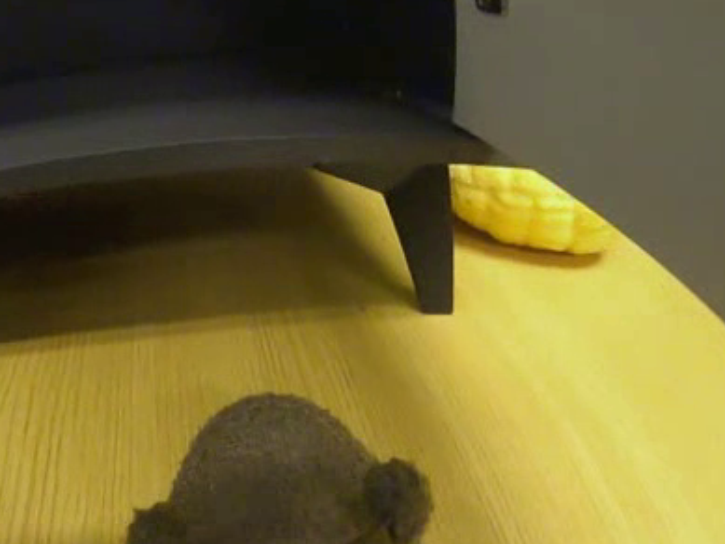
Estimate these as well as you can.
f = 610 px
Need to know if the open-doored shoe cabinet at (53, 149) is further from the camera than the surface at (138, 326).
No
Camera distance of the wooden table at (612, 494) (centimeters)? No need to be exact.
25cm
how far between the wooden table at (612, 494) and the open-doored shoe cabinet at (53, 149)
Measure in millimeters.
311mm
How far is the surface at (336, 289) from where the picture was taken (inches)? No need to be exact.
15in
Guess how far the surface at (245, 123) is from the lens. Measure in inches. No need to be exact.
11in
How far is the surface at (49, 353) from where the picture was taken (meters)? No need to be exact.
0.28m
